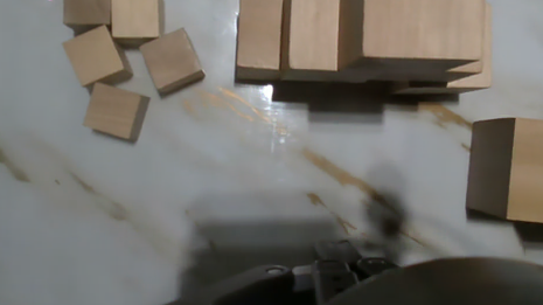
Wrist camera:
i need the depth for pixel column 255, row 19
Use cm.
30.6 cm.
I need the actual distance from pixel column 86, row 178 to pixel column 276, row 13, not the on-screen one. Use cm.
16.6 cm.
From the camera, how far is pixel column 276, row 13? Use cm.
30.7 cm.
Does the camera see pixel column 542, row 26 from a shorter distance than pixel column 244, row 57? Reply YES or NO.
NO.
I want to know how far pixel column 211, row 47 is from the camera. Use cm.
35.4 cm.
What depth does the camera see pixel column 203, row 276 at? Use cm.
35.7 cm.
